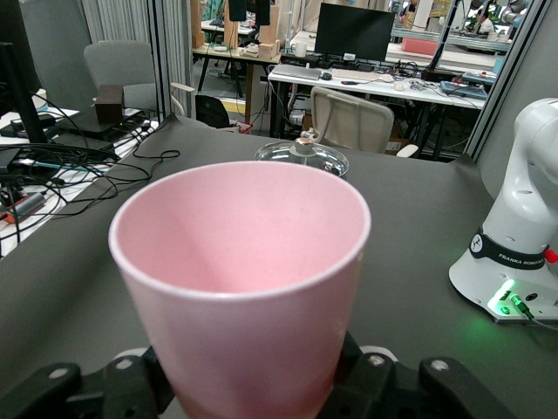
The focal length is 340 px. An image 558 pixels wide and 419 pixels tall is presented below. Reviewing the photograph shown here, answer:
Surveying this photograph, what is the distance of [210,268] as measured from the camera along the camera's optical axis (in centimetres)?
14.3

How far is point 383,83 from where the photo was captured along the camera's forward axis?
2285 mm

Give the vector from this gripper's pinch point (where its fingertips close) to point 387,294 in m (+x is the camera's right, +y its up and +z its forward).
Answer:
(0.229, -0.106, 0.532)

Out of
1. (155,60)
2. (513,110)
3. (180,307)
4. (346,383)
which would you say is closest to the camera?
(180,307)

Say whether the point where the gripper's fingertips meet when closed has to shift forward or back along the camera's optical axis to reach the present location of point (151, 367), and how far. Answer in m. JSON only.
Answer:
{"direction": "back", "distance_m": 0.051}

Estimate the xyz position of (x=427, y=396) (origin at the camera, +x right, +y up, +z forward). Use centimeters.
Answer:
(4.2, -5.3, 9.6)

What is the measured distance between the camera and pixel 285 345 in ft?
0.26

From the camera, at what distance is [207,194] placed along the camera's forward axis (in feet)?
0.43

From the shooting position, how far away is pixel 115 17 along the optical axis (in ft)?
6.92

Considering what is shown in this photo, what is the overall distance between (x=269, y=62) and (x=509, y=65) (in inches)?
67.03

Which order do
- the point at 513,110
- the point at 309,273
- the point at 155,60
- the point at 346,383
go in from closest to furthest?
the point at 346,383 → the point at 309,273 → the point at 513,110 → the point at 155,60

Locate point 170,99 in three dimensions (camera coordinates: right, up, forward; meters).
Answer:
(-0.421, 0.428, 1.273)

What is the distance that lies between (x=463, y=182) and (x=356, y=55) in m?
1.66

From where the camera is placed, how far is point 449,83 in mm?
2357

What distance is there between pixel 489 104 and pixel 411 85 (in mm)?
1257

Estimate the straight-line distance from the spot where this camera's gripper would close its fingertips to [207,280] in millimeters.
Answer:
45

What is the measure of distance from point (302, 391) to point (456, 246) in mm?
872

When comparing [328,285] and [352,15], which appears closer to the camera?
[328,285]

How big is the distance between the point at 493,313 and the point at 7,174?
116.8 centimetres

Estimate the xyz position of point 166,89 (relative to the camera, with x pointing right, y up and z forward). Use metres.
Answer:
(-0.429, 0.458, 1.247)

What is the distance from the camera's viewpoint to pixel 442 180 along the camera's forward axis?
1.15 m

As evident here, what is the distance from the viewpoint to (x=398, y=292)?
704 millimetres

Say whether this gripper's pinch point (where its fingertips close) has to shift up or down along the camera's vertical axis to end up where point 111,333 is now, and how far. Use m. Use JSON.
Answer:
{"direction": "down", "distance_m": 0.140}

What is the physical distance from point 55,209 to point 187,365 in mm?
898

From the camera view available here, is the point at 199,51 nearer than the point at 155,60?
No

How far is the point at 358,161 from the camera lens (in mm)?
1210

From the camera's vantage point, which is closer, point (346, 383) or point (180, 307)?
point (180, 307)
